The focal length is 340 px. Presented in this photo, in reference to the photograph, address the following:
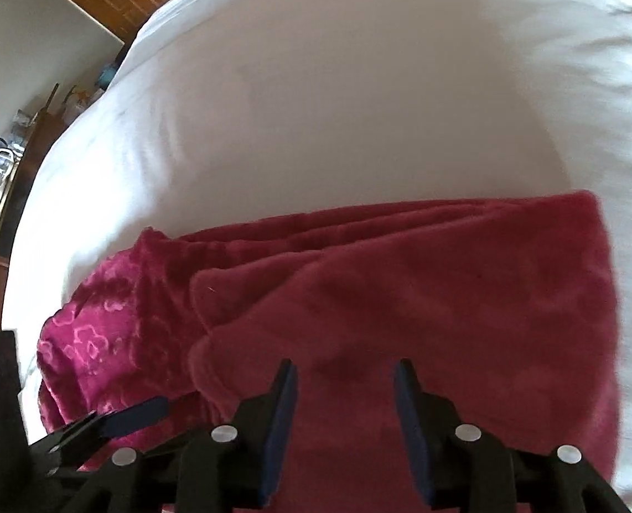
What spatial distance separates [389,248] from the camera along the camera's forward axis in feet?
0.577

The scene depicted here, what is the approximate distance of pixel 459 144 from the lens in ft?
0.785

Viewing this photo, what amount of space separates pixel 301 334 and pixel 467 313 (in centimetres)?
8.9

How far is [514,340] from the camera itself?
0.154 meters

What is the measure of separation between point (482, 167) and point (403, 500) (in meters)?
0.228

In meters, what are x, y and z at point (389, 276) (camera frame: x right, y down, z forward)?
(0.038, 0.010, 0.175)

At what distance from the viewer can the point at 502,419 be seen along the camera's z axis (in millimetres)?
142

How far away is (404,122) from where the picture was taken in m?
0.264

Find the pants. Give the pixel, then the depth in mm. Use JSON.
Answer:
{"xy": [402, 321], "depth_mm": 172}

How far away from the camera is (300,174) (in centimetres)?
28.9

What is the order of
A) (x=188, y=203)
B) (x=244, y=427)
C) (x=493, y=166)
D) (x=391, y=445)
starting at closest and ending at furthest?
1. (x=244, y=427)
2. (x=391, y=445)
3. (x=493, y=166)
4. (x=188, y=203)

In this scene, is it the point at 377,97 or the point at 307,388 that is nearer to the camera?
the point at 307,388

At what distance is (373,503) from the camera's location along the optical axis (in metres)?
0.149

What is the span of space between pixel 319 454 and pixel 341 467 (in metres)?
0.014

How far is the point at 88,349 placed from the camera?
0.389 meters

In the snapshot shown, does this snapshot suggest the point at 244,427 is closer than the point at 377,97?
Yes

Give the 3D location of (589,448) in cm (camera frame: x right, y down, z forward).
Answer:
(15.3, 10.5, 12.3)

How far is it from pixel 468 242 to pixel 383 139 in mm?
136

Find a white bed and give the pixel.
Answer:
(346, 88)
